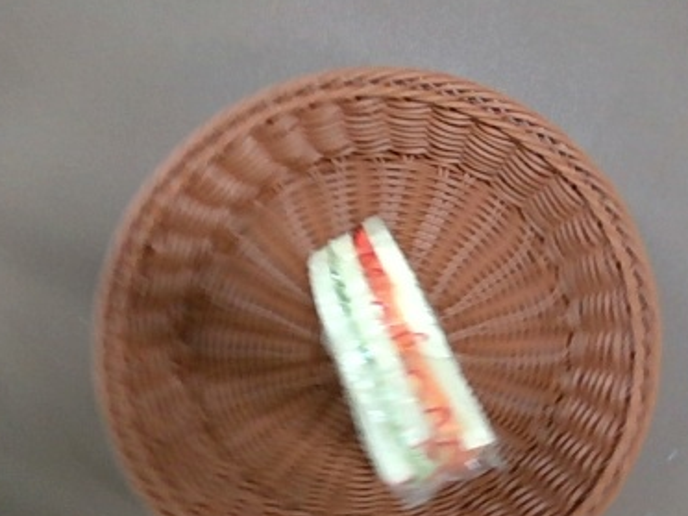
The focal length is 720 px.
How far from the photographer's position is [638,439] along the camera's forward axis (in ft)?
1.212

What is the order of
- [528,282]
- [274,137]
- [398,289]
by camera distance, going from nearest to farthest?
[398,289]
[274,137]
[528,282]

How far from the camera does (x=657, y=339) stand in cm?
36.5

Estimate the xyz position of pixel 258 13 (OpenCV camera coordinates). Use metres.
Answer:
(-0.047, -0.134, 0.409)

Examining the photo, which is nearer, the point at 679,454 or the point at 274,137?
the point at 274,137

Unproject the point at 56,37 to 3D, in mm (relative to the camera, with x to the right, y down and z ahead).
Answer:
(-160, -122, 413)

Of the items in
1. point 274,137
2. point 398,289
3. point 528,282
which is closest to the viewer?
point 398,289

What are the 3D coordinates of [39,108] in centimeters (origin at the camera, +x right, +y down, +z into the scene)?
(-17.2, -8.4, 41.7)

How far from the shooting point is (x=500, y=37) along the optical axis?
1.334ft

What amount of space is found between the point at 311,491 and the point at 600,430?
169 mm

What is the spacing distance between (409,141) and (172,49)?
0.142 metres

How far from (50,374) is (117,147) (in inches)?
5.57

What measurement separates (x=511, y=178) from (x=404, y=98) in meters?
0.075

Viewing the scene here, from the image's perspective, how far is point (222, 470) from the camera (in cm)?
41.0

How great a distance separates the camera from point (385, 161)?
1.348 feet

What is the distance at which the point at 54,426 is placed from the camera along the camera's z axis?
43.3cm

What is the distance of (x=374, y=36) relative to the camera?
1.340 feet

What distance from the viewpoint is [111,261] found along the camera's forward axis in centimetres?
37.0

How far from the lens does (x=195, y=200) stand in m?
0.385

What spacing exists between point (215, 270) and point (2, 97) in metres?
0.155

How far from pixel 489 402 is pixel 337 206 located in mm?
142

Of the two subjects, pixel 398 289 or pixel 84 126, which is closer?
pixel 398 289
